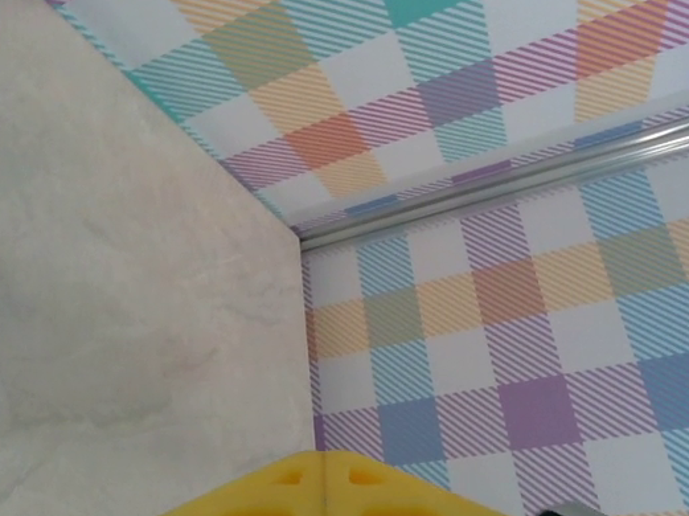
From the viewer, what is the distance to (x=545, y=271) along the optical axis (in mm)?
765

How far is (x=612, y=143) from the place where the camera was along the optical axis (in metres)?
0.769

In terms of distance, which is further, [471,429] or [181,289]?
[471,429]

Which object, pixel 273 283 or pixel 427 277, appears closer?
pixel 273 283

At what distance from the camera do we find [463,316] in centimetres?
78.2

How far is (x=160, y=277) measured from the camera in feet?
1.588

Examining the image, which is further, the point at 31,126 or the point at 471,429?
the point at 471,429

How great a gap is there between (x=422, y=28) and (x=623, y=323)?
46.2 centimetres

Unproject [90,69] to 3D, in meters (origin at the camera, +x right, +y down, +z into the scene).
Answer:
(-0.229, -0.170, 0.464)

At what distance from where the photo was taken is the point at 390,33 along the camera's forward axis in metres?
0.553

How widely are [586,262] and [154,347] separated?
598 millimetres

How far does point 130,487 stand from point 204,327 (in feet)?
0.604

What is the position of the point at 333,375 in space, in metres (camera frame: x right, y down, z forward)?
(-0.017, 0.187, 0.821)

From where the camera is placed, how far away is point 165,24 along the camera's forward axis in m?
0.500

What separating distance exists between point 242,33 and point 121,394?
0.363 m

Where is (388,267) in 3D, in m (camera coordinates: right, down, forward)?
(0.071, 0.017, 0.860)

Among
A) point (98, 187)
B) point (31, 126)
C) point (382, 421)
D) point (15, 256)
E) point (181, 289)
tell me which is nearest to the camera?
point (15, 256)

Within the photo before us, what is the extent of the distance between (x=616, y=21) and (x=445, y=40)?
0.186 metres

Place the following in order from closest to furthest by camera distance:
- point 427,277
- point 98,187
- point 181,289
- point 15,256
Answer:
point 15,256, point 98,187, point 181,289, point 427,277

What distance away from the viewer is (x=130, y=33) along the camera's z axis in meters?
0.501

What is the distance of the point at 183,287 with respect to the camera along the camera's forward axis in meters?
0.512

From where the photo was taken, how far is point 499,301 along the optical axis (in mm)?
772

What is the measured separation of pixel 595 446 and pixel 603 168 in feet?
1.290
